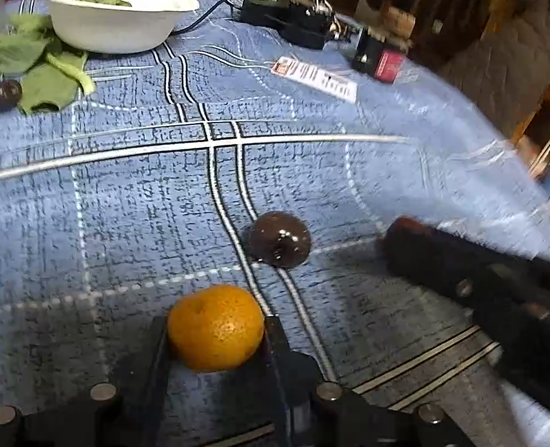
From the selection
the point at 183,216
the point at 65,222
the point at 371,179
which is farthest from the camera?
the point at 371,179

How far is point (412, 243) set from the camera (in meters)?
0.118

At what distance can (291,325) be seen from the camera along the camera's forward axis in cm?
13.8

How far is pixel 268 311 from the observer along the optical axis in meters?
0.139

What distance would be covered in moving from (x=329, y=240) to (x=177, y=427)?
115 mm

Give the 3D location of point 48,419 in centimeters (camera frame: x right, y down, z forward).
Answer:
(-5.2, 4.7, 5.8)

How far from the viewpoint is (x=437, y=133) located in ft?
1.033

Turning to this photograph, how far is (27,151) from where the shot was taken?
0.124 m

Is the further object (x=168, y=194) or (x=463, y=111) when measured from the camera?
(x=463, y=111)

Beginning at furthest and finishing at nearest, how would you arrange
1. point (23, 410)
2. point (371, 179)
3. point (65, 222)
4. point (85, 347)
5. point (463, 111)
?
point (463, 111) → point (371, 179) → point (65, 222) → point (85, 347) → point (23, 410)

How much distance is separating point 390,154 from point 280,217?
11.6 cm

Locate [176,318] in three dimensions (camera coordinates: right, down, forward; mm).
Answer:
(-31, 30, 101)

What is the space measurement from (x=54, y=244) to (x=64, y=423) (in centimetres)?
9.4

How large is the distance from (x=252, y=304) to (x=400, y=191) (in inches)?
6.18

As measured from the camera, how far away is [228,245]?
6.11 inches

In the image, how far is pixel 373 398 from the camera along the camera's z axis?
126 mm

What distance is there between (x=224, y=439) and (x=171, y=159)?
127 millimetres

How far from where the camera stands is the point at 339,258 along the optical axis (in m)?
0.170

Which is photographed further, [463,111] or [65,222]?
[463,111]

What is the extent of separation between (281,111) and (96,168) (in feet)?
0.454

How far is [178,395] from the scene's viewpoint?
0.348 feet

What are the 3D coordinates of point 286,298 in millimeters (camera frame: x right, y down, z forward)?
(6, 33, 146)

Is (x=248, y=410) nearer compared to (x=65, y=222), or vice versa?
(x=248, y=410)
